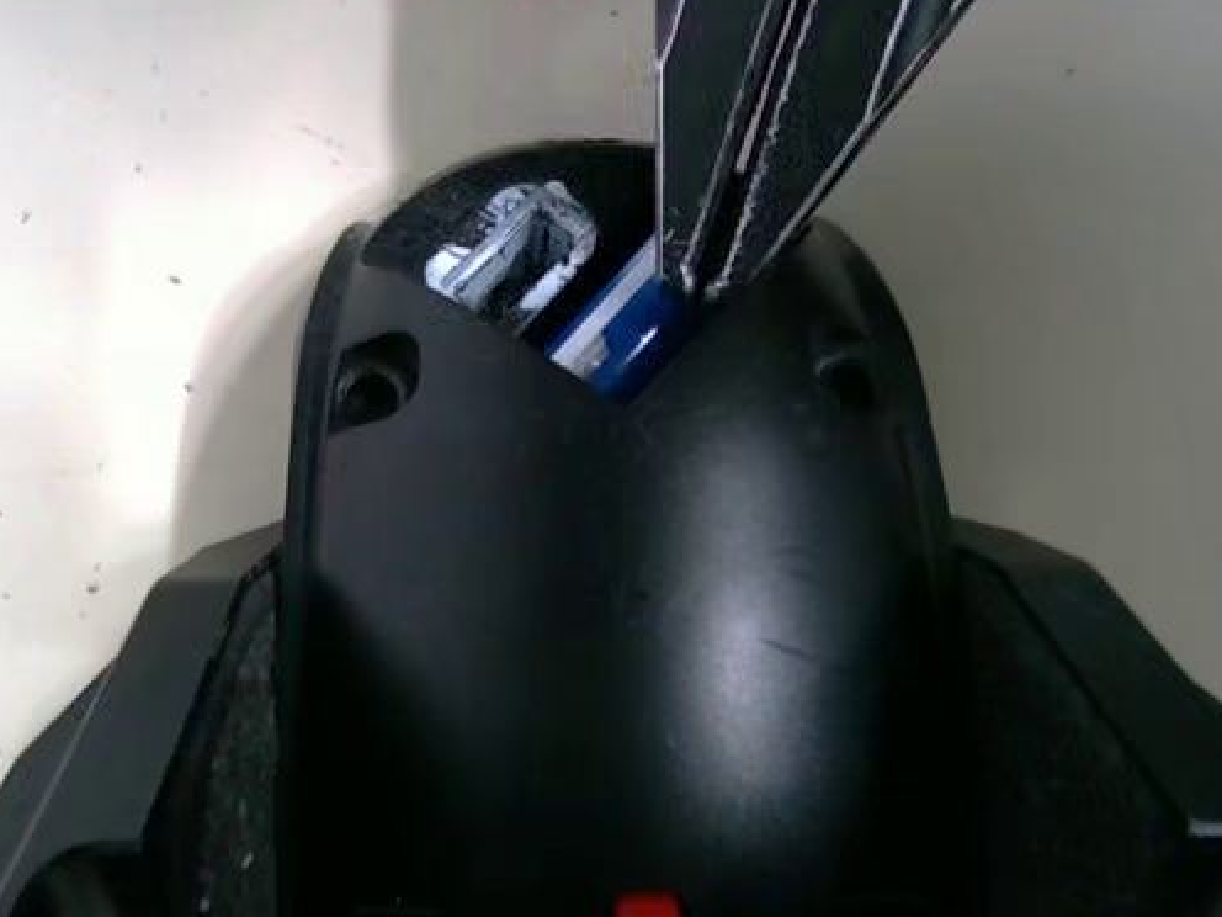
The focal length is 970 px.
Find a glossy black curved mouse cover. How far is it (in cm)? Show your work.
Pixel: (612, 652)
Endpoints: (282, 590), (947, 590)
Span in pixels = 947 - 282 = 665 px
Actual span ≈ 5.5 cm
Distance = focal length * actual span / span in pixels = 970 * 5.5 / 665 = 8.0 cm
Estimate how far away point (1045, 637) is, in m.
0.068
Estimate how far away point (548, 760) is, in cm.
7.4
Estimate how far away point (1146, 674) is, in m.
0.064
